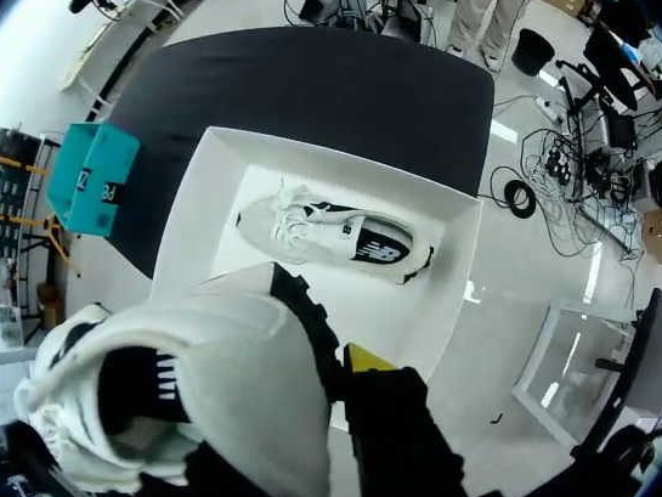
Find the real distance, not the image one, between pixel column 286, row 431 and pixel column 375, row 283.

~33.9cm

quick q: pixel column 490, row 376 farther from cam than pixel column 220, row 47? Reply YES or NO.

YES

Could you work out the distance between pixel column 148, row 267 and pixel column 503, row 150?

~158.0cm

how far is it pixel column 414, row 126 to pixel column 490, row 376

~126.4cm

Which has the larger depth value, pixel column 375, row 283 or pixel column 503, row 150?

pixel column 503, row 150

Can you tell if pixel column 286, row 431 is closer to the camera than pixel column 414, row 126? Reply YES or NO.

YES

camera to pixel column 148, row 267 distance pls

~48.4cm

